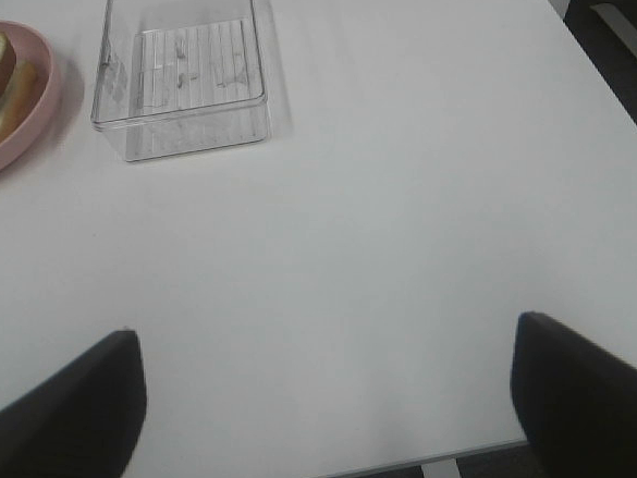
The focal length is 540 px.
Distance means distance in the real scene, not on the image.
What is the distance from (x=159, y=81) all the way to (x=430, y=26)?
0.260 meters

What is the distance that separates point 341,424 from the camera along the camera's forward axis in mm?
323

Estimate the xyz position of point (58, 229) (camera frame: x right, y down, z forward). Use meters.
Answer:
(-0.197, -0.008, 0.415)

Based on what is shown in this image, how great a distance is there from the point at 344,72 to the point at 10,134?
0.290 meters

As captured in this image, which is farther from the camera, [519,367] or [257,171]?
[257,171]

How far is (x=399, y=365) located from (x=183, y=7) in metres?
0.421

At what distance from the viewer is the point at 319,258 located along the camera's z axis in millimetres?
384

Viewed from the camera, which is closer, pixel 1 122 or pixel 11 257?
pixel 11 257

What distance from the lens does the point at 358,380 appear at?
0.336 metres

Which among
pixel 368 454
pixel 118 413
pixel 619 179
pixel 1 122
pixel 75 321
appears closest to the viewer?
pixel 118 413

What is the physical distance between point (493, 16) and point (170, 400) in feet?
1.442

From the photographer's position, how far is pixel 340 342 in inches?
13.75

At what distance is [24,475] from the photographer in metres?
0.076

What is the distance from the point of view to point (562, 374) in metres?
0.099

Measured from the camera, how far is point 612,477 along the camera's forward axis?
8.6cm

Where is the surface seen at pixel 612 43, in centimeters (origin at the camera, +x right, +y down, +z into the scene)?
(90.0, -60.1, 166.3)

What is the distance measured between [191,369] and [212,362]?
1.4 centimetres

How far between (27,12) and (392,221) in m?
0.460

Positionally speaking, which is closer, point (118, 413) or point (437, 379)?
point (118, 413)

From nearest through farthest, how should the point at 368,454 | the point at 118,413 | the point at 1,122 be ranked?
the point at 118,413
the point at 368,454
the point at 1,122

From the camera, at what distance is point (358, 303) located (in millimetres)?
363

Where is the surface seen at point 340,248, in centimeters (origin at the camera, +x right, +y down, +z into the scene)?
(1.6, 0.7, 38.7)

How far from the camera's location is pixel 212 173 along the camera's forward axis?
434 millimetres
